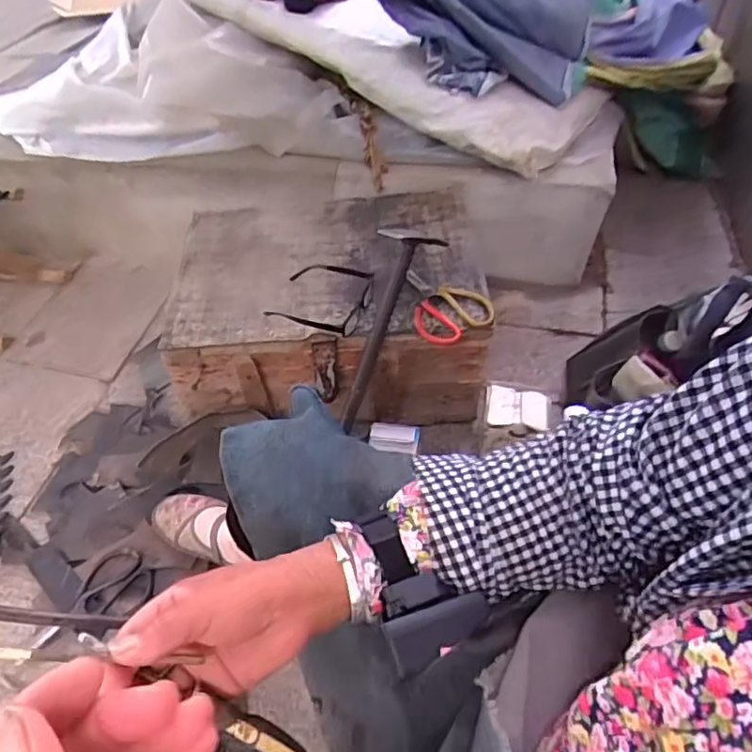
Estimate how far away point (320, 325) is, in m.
0.919
